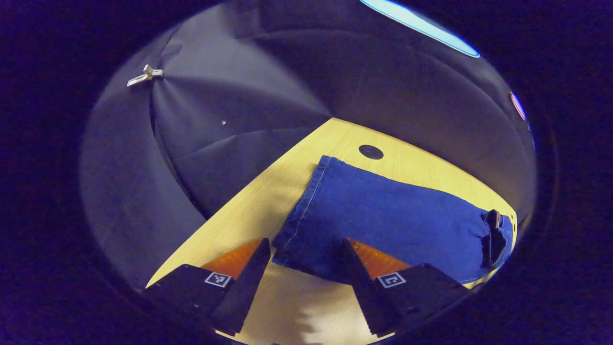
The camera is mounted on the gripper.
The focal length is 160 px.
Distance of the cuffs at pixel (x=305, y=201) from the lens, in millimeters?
189 millimeters
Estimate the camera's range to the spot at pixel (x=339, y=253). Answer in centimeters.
13.7 centimeters
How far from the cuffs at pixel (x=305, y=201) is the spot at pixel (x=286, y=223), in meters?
0.041 meters
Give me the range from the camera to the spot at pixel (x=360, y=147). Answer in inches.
12.1 inches
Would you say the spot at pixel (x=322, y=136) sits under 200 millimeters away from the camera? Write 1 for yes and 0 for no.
0
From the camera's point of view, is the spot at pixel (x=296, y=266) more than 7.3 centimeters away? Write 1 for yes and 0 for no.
1
